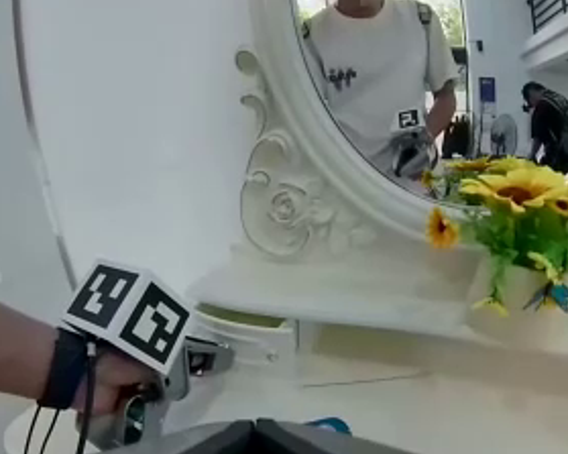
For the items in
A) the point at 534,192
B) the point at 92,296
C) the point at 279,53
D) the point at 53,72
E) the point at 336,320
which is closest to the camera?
the point at 92,296

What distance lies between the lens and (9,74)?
771mm

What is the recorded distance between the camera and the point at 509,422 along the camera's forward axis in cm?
25.8

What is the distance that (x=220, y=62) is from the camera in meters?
0.510

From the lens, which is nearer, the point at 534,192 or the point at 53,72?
the point at 534,192

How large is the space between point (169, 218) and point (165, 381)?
525 millimetres

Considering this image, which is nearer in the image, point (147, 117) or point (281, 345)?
point (281, 345)

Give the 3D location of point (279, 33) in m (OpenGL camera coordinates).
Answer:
(-0.001, 0.258, -0.383)

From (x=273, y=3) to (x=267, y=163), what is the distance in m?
0.222

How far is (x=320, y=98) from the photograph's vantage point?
40.0cm

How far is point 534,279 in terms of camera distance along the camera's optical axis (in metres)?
0.224

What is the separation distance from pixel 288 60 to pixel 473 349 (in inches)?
18.31

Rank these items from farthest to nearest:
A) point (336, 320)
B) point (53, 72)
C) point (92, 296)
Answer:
point (53, 72) > point (336, 320) > point (92, 296)

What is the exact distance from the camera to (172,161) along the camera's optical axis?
25.45 inches

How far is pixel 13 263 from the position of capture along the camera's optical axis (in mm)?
840

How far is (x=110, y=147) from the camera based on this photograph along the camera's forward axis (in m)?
0.721

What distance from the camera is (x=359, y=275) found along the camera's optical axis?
436mm

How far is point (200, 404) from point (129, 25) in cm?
75.9

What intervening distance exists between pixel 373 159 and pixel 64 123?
0.899 m

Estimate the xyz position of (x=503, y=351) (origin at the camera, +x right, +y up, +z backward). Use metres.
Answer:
(0.313, -0.164, -0.367)

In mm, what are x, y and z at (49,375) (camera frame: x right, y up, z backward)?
(-171, -106, -171)

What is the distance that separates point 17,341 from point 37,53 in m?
1.073

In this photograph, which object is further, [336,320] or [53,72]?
[53,72]
